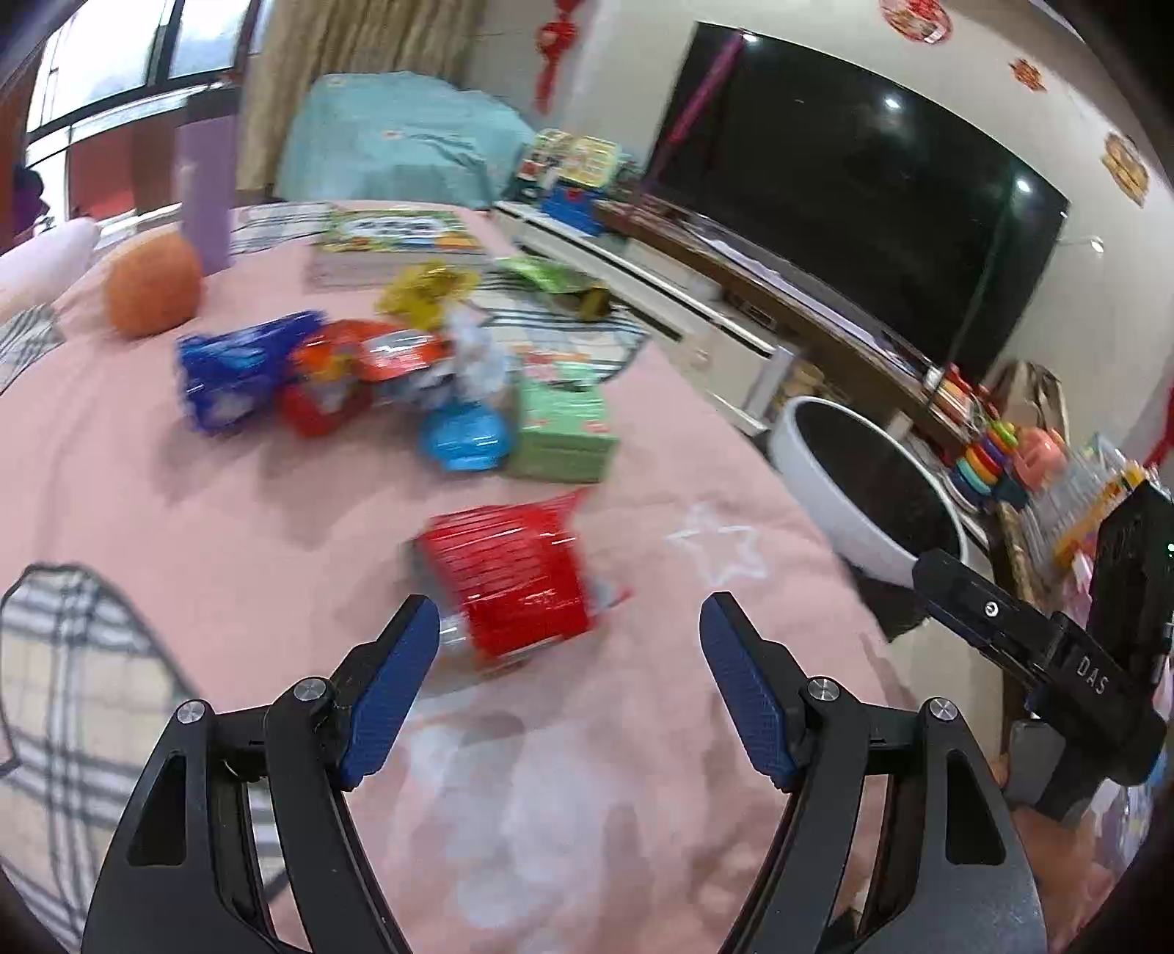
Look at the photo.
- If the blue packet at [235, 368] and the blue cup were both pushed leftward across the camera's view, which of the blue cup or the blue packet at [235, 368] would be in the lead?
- the blue packet
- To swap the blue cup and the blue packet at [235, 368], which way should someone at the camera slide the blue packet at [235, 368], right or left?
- right
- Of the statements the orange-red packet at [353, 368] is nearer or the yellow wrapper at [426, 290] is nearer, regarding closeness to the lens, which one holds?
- the orange-red packet is nearer
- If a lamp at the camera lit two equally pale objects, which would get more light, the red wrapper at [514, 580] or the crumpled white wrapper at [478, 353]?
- the red wrapper
